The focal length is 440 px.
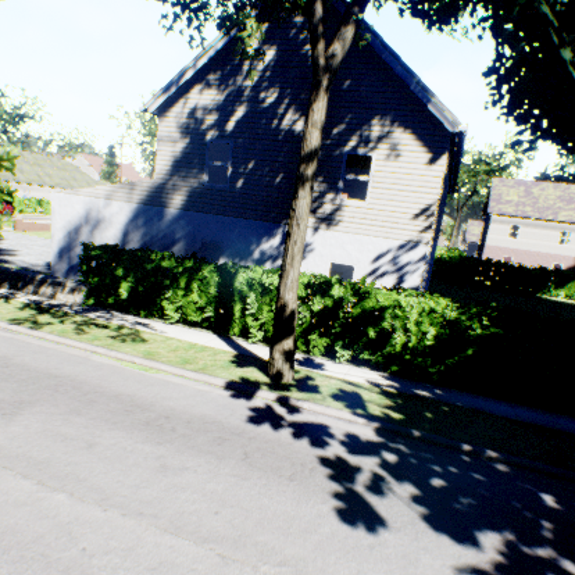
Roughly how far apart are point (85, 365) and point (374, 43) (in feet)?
39.4

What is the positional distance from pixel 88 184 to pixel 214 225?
220ft

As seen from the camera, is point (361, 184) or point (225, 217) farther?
point (361, 184)

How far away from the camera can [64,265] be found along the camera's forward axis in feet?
62.6

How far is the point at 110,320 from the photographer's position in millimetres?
13332

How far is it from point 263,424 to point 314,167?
5.35 meters

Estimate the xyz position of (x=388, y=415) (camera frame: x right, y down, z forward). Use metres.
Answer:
(2.07, 2.67, 8.99)

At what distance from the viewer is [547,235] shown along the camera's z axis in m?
49.0

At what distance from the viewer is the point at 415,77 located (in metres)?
13.4

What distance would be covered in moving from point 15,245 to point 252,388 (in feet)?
78.3

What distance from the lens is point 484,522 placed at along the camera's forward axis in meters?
6.04

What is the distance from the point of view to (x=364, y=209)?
1470 cm

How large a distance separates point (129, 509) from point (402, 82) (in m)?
13.5

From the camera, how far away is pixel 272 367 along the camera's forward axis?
33.3ft

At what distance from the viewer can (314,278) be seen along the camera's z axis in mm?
13251

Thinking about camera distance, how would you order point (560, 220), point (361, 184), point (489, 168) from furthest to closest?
point (489, 168)
point (560, 220)
point (361, 184)

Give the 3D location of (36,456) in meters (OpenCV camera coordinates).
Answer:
(-3.63, 2.45, 6.22)

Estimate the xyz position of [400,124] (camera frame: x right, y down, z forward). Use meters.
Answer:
(3.46, -4.94, 14.10)

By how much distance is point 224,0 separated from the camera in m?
8.53

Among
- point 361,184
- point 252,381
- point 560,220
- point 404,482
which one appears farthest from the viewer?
point 560,220

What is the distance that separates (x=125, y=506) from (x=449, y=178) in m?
22.7

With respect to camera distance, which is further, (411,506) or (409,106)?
(409,106)

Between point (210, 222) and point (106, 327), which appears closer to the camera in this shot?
point (106, 327)
